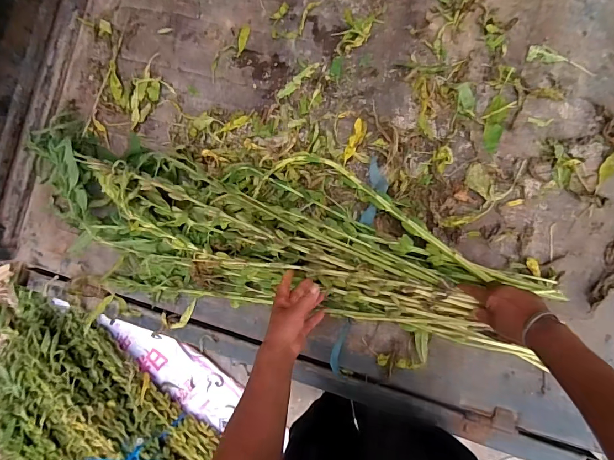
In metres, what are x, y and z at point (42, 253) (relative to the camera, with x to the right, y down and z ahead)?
(-0.583, 0.052, 0.851)

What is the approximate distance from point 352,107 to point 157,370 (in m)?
1.086

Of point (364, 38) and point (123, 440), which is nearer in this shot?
point (364, 38)

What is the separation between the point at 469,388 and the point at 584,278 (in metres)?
0.285

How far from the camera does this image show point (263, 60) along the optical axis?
79.2cm

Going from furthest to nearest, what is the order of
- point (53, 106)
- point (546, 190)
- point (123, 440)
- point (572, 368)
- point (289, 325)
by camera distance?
point (123, 440), point (53, 106), point (546, 190), point (289, 325), point (572, 368)

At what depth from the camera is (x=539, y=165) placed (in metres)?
0.687

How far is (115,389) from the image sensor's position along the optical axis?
121.7cm

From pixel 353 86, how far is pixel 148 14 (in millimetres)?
489

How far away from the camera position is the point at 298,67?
2.554 ft

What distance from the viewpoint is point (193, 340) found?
2.549 feet

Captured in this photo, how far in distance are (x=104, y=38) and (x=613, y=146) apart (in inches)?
42.00

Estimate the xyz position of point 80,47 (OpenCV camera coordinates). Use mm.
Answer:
(-511, -413, 869)

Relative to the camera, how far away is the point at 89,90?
2.842 ft

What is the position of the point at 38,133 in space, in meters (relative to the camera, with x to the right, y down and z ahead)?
(-0.584, -0.211, 0.842)

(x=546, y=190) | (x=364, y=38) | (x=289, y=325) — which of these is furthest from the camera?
(x=364, y=38)

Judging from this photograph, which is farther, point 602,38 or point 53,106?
point 53,106

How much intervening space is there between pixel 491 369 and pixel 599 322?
20.5 centimetres

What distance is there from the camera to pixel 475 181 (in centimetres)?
69.1

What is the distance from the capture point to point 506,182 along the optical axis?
2.273 ft

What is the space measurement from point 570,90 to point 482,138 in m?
0.186

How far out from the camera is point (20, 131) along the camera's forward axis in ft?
2.721
